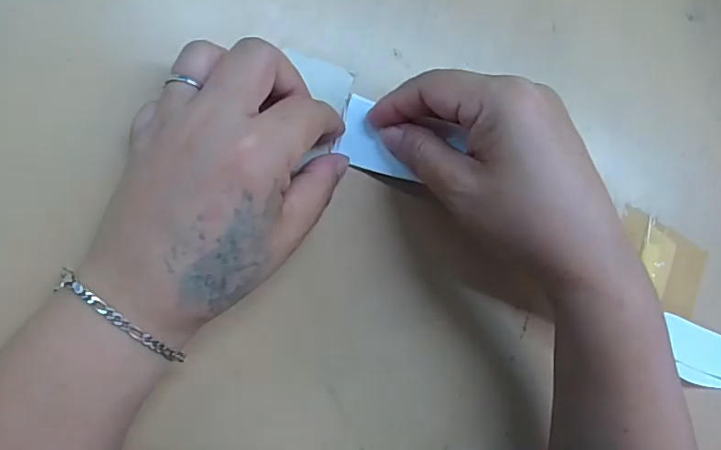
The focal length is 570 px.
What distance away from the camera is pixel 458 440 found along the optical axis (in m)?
0.28

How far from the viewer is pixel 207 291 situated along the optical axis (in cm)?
18.8

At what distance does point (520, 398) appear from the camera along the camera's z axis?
29.6 cm

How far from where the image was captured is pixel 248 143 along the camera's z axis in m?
0.18

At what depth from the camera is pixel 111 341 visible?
180 mm

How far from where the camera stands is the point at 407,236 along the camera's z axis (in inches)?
10.71

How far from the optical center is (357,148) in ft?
0.84

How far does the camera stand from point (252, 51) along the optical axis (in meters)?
0.20

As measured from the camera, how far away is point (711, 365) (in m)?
0.36
